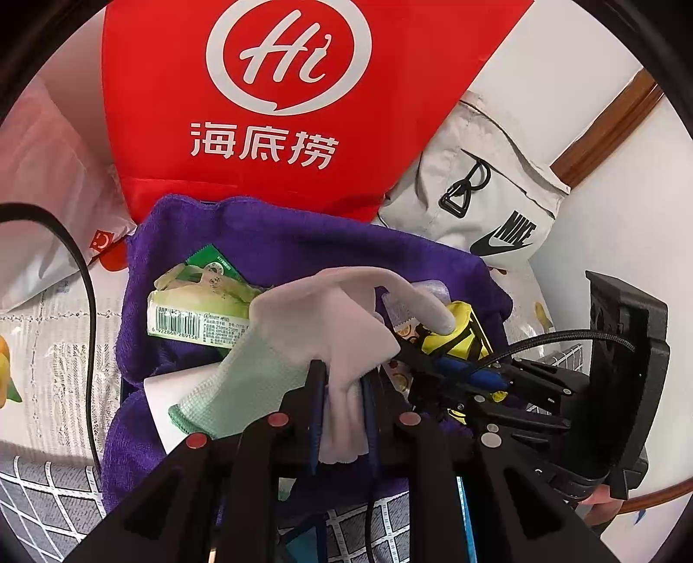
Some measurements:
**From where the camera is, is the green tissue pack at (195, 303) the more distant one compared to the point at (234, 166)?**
no

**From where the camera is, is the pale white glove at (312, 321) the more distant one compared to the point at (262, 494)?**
yes

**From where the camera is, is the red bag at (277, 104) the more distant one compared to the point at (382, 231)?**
no

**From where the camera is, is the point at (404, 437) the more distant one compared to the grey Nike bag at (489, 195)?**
no

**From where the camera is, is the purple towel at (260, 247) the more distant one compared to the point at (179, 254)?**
yes

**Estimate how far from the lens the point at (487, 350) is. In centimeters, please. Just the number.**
21.6

